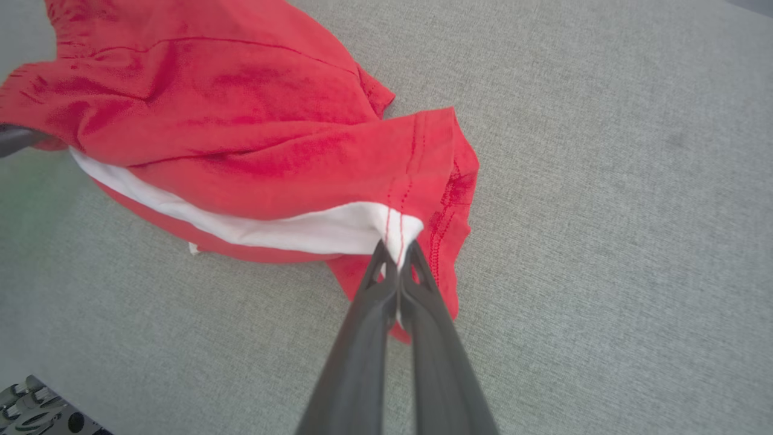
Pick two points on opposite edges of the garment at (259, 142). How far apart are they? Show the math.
Actual span ≈ 14.5 cm
Edge pixels: (200, 249), (323, 28)
Apparent span = √((323 − 200)² + (249 − 28)²) = 253 px
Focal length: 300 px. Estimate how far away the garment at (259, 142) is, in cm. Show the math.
Distance from the camera = focal length × actual span / apparent span = 300 × 14.5 / 253 = 17.2 cm
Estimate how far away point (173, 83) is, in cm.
17.7
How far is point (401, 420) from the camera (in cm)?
15.2
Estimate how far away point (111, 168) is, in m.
0.173
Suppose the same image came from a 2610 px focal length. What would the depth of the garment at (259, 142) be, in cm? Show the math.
Distance from the camera = focal length × actual span / apparent span = 2610 × 14.5 / 253 = 149.6 cm
